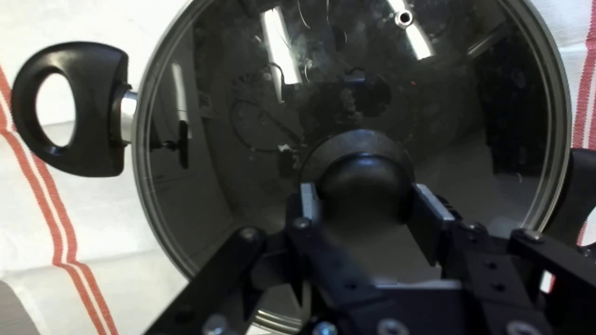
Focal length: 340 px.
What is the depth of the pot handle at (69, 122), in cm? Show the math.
Real size ≈ 8.2 cm
Edge pixels: (62, 170), (82, 41)
Size in the image = √((82 - 62)² + (170 - 41)²) = 131 px
Distance from the camera = focal length × real size / size in the image = 340 × 8.2 / 131 = 21.3 cm
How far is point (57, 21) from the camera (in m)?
0.29
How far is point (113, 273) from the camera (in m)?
0.38
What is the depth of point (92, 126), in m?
0.22
